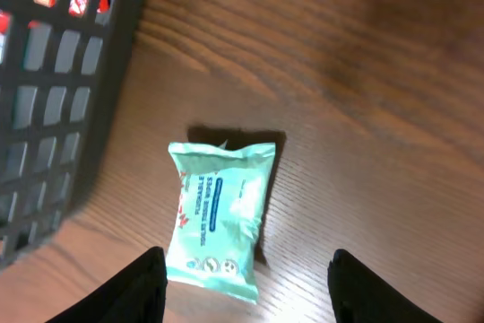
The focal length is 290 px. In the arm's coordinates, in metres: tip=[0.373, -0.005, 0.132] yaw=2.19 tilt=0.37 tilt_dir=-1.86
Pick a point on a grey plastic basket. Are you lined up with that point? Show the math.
Grey plastic basket: at (58, 143)
Going straight down, the gripper lands at: (289, 175)
Offset right in the picture: about -0.161 m
Offset up in the picture: about 0.027 m
Picture right, in the arm's axes = (cos(yaw), sin(yaw)) = (cos(2.19), sin(2.19)) = (-0.580, 0.814)
Picture up, in the arm's axes = (-sin(yaw), cos(yaw)) = (-0.814, -0.580)
Move = offset right * picture right + offset up * picture up = -0.161 * (-0.580, 0.814) + 0.027 * (-0.814, -0.580) = (0.071, -0.147) m
Goal = tip + move = (0.373, -0.005) + (0.071, -0.147) = (0.444, -0.152) m
Distance to move = sqrt(0.071^2 + (-0.147)^2) = 0.163 m
Lined up (within 0.02 m)? 0.163 >= 0.02, so no
